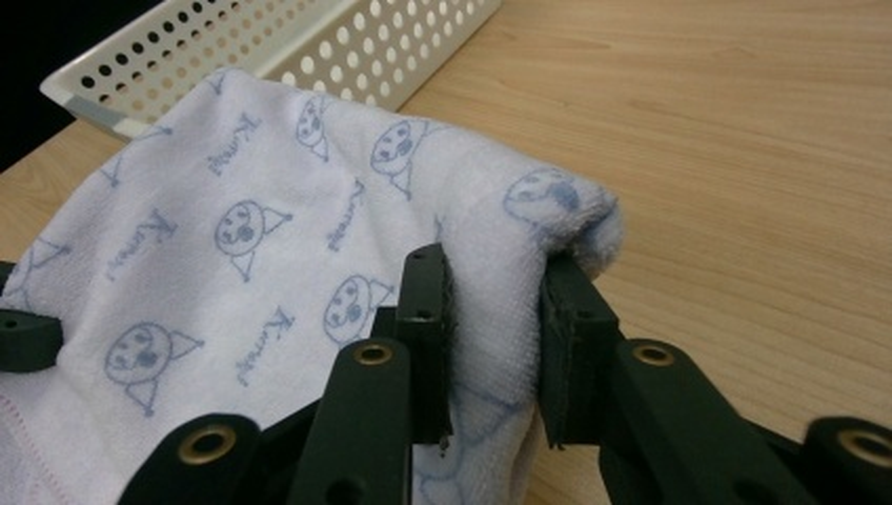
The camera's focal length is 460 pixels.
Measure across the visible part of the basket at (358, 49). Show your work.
Actual size ≈ 30.7 cm
Edge pixels: (44, 81), (472, 33)
Size in the image = √((472 - 44)² + (81 - 33)²) = 431 px
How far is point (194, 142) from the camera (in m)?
0.178
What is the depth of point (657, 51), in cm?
28.7
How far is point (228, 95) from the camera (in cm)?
18.6
